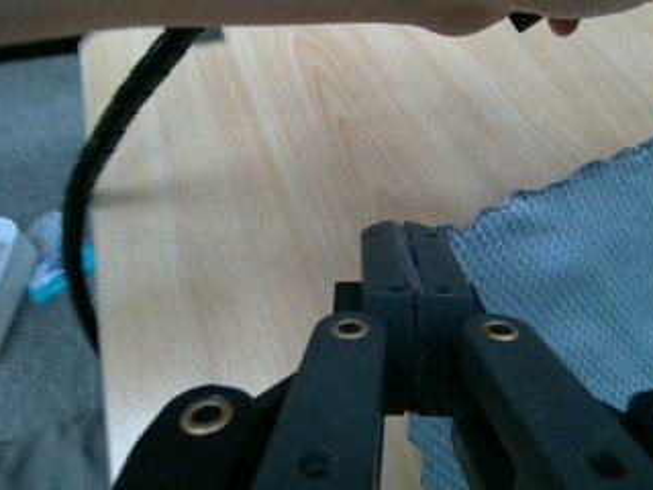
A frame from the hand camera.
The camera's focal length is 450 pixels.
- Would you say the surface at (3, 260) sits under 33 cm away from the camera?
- no
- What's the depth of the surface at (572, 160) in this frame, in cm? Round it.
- 25 cm
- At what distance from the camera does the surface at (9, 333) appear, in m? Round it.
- 0.83 m
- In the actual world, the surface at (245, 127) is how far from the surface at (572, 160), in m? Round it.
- 0.19 m
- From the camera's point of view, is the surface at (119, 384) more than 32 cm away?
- no
